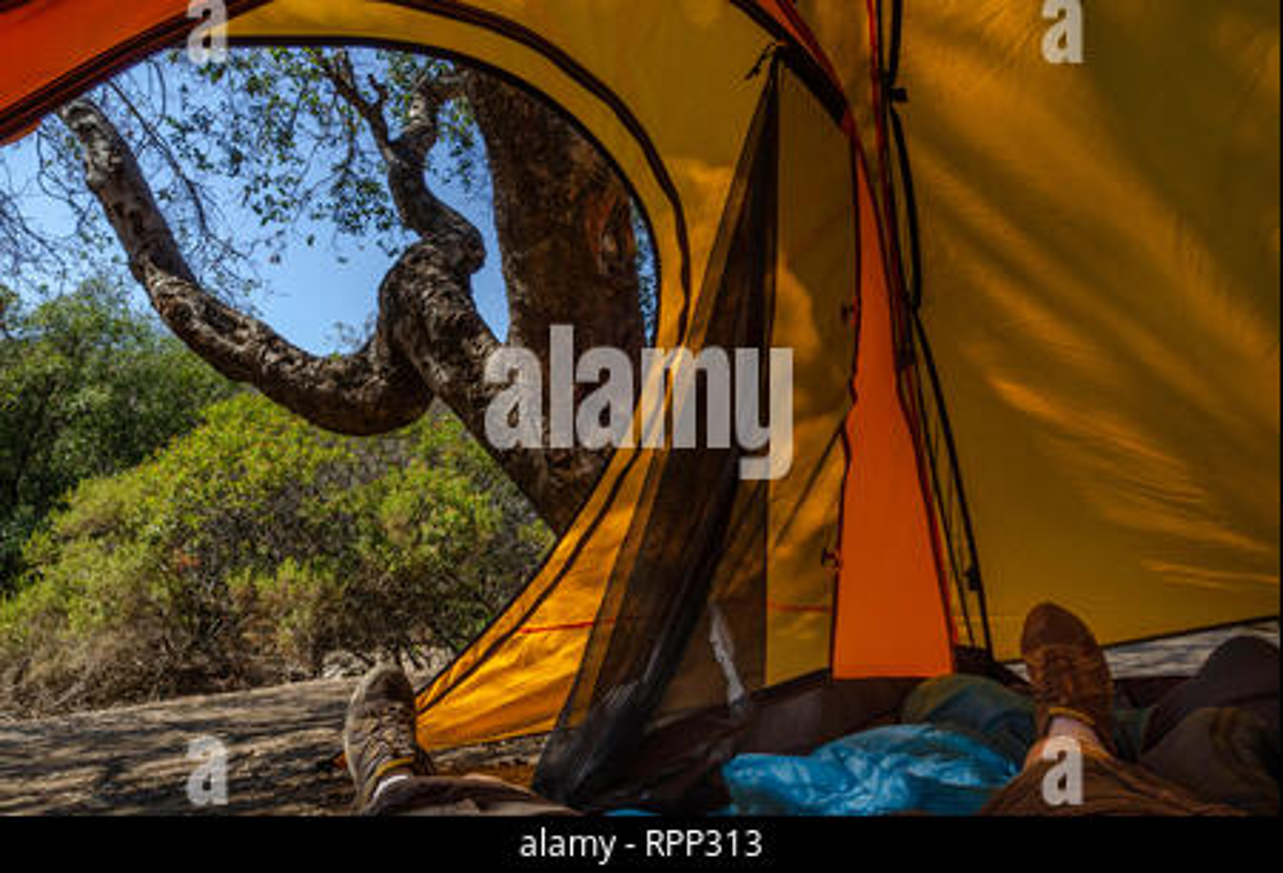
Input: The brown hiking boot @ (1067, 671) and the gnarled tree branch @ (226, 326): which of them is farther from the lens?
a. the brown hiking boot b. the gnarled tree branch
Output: b
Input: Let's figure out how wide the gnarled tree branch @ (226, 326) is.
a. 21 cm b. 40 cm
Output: a
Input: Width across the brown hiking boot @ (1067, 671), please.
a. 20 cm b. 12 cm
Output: b
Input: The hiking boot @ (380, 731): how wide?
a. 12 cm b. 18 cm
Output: a
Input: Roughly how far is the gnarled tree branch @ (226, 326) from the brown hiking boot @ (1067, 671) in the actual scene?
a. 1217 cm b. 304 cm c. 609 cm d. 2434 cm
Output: b
